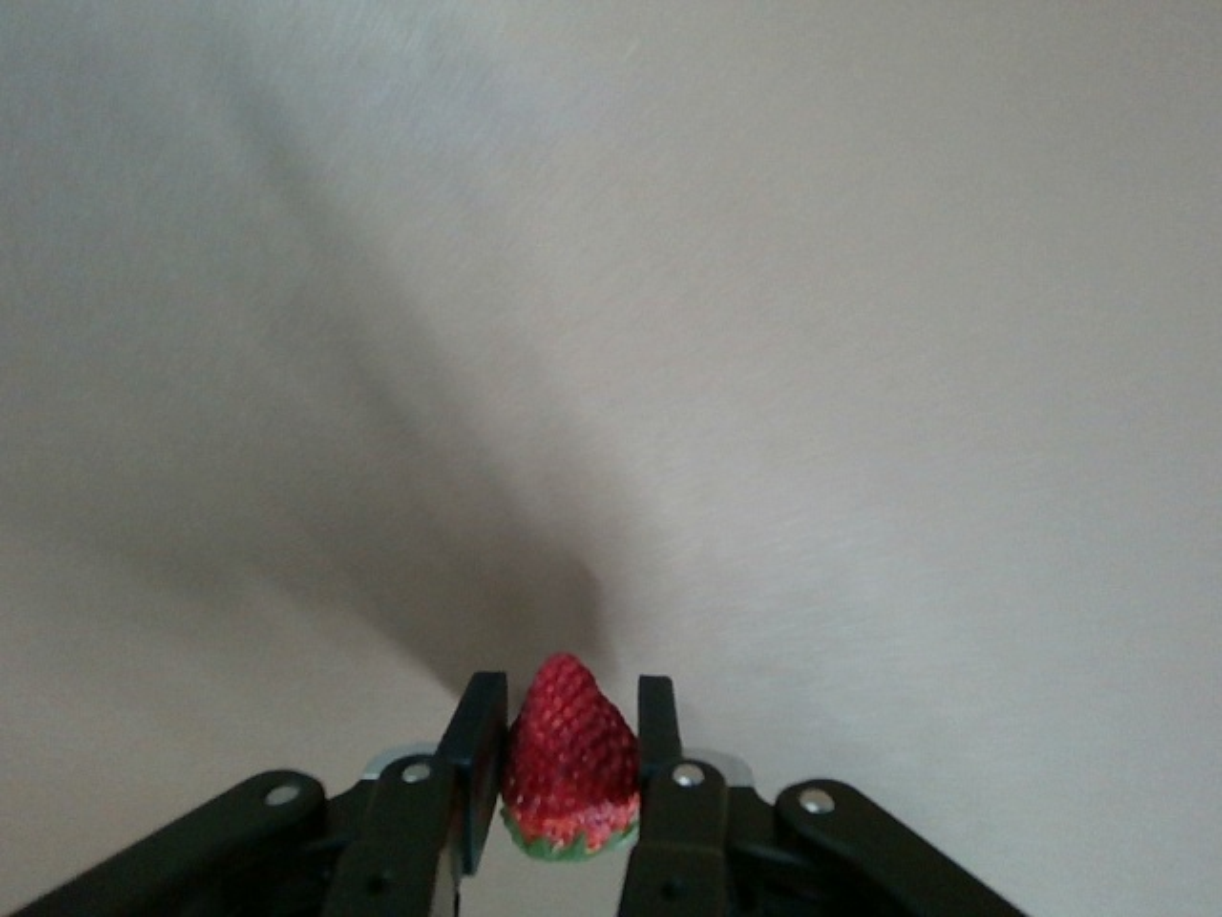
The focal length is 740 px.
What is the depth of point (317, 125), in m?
0.15
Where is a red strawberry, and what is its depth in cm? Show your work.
Location: (569, 788)
Edge pixels: (570, 654), (570, 858)
Size in the image = 858 - 654 = 204 px
Real size: about 3.9 cm
Depth = focal length * real size / size in the image = 740 * 3.9 / 204 = 14.1 cm
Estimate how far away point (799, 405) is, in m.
0.17
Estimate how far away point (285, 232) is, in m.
0.15
